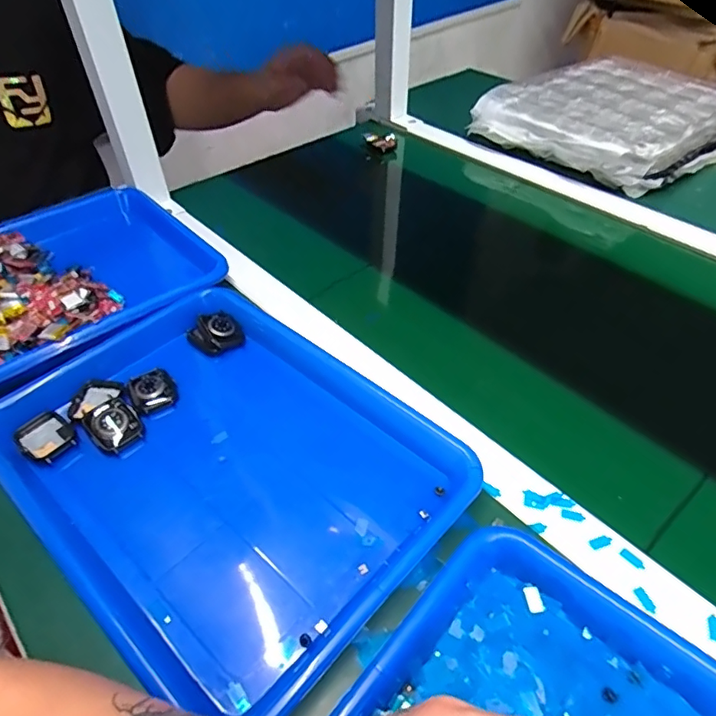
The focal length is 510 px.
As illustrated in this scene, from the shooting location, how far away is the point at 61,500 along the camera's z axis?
372 millimetres

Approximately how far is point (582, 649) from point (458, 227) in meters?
1.769

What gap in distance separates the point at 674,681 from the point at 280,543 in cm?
24.6

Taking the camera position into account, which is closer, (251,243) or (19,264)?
(19,264)

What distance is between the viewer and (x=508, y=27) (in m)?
1.888

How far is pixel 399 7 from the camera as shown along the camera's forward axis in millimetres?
766

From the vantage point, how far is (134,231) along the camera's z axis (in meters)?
0.650

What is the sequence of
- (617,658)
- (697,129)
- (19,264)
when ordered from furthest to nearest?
(697,129) > (19,264) > (617,658)

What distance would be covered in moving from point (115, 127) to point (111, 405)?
382 mm

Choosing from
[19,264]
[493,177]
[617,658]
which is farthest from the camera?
[493,177]

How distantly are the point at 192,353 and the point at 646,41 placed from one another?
179.7 cm

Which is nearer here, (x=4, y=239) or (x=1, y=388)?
(x=1, y=388)

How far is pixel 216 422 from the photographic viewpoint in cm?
41.9

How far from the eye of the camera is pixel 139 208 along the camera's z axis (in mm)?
653

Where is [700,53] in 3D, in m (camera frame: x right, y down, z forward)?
(0.982, -0.870, 1.559)

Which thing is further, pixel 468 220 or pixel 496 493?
pixel 468 220

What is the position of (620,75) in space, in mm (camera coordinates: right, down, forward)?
(397, -425, 817)

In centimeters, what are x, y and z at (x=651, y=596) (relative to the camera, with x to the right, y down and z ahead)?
(18.9, 15.4, 32.6)

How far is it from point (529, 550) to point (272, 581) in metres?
0.167

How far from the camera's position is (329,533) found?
13.78 inches

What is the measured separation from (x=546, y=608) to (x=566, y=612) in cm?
1.1

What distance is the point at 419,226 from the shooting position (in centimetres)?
187.3

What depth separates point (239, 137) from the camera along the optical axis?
1.311 m
